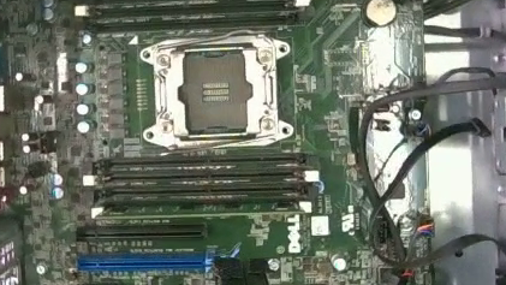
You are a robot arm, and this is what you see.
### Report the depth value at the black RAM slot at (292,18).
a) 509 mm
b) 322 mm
b

